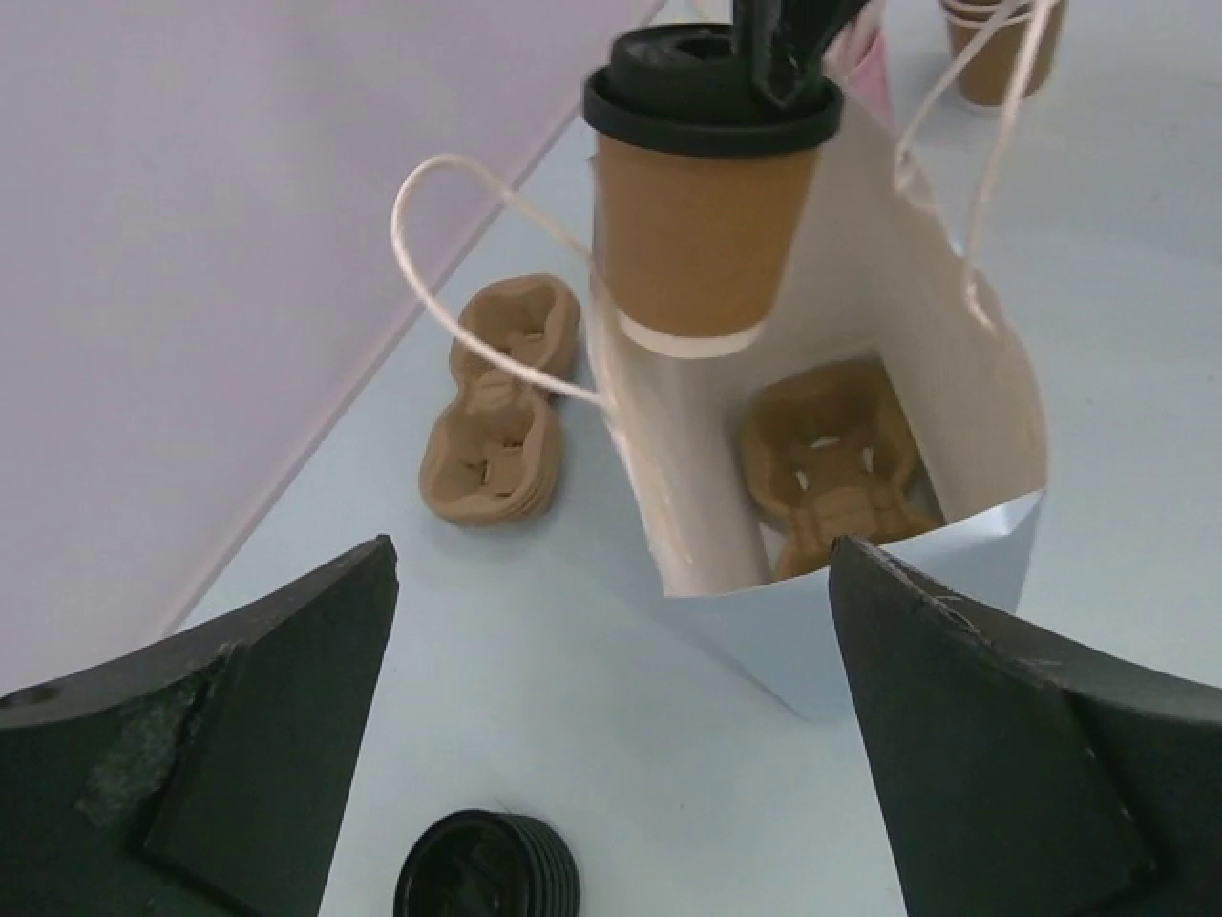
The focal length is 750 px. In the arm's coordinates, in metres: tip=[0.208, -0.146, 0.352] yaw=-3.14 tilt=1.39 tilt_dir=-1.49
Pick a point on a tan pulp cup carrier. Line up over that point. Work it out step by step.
Tan pulp cup carrier: at (829, 457)
Spot straight below the gripper: (847, 752)
Error right in the image: about 0.016 m, ignoring height (the point only appears left of the landing spot because of the viewpoint)
Error up in the image: about 0.185 m
Image right, in the arm's axes = (cos(yaw), sin(yaw)) = (cos(-3.14), sin(-3.14)) = (-1.000, -0.002)
Image up, in the arm's axes = (-sin(yaw), cos(yaw)) = (0.002, -1.000)
Move = error right * image right + error up * image up = 0.016 * (-1.000, -0.002) + 0.185 * (0.002, -1.000) = (-0.016, -0.185) m
Goal = tip + move = (0.208, -0.146) + (-0.016, -0.185) = (0.192, -0.331) m
Distance to move = sqrt((-0.016)^2 + (-0.185)^2) = 0.186 m
Lined up before the move (within 0.02 m)? 0.186 >= 0.02, so no
